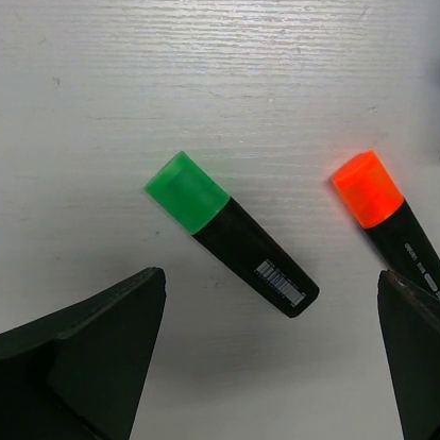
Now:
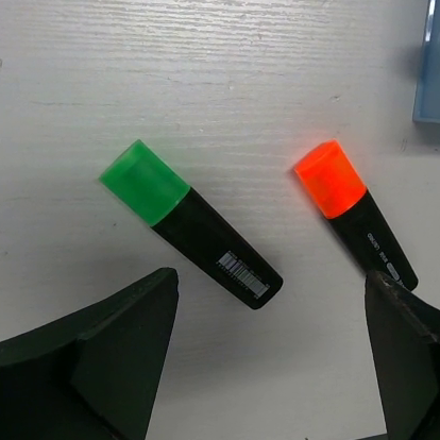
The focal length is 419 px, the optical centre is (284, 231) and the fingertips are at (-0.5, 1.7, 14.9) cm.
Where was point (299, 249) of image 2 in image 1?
[335, 258]
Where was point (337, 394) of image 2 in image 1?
[373, 406]
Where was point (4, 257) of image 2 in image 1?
[56, 262]
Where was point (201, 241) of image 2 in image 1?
[239, 249]
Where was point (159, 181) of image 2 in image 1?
[201, 190]
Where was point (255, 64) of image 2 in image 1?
[294, 77]
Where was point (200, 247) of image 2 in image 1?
[238, 255]
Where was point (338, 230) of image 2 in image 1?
[375, 239]
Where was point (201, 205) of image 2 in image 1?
[240, 214]
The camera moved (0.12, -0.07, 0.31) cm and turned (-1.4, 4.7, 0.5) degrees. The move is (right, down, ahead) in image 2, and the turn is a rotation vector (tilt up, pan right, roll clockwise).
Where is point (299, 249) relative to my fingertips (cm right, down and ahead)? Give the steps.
Same point in image 1: (335, 258)
Lens distortion: small
Corrected for the turn = (335, 258) rotated by (1.4, -4.7, -0.5) degrees = (301, 247)
Parallax in x = 301 - 299 = 2 px, too small to triangulate
Depth by eye: about 23.4 cm
Right of the camera = (x - centre x) * depth / focal length = (299 - 284) * 23.4 / 419 = 0.8 cm
Down from the camera = (y - centre y) * depth / focal length = (249 - 231) * 23.4 / 419 = 1.0 cm
From the fingertips = (right, down, depth) - fingertips = (0.8, 1.0, 23.4) - (-0.5, 1.7, 14.9) = (1.3, -0.7, 8.5) cm
Would closing now pinch that exact spot? no
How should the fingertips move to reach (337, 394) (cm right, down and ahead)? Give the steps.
Same point in image 1: (373, 406)
Lens distortion: small
Corrected for the turn = (373, 406) rotated by (1.4, -4.7, -0.5) degrees = (338, 391)
Parallax in y = 391 - 394 = -3 px, too small to triangulate
Depth by eye: about 27.3 cm
Right of the camera = (x - centre x) * depth / focal length = (337 - 284) * 27.3 / 419 = 3.5 cm
Down from the camera = (y - centre y) * depth / focal length = (394 - 231) * 27.3 / 419 = 10.6 cm
From the fingertips = (right, down, depth) - fingertips = (3.5, 10.6, 27.3) - (-0.5, 1.7, 14.9) = (4.0, 8.9, 12.4) cm
Would closing now pinch that exact spot? no
